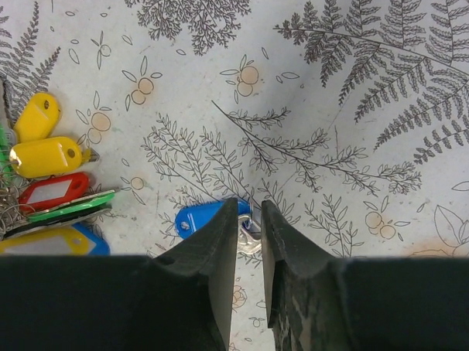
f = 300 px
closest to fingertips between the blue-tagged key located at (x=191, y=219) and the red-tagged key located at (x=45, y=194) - the blue-tagged key
